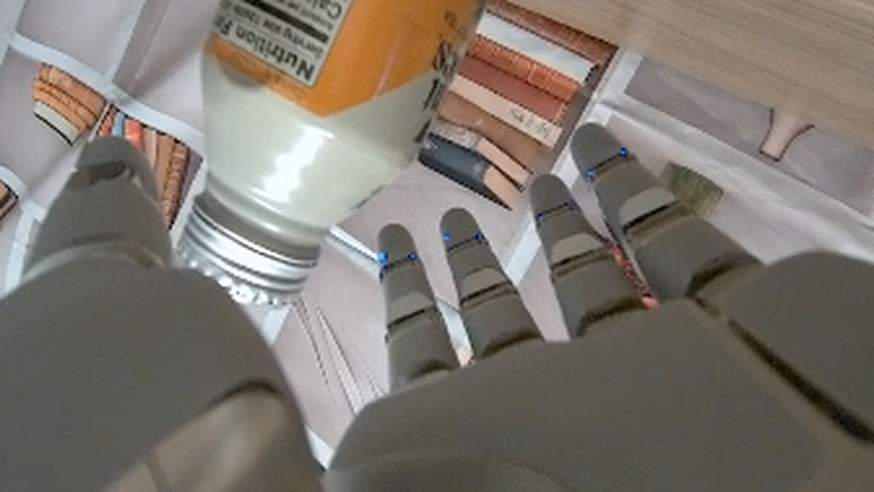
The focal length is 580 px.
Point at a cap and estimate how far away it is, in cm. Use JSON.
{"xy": [258, 266], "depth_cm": 15.0}
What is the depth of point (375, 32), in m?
0.13
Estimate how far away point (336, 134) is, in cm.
13.6
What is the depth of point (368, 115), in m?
0.14
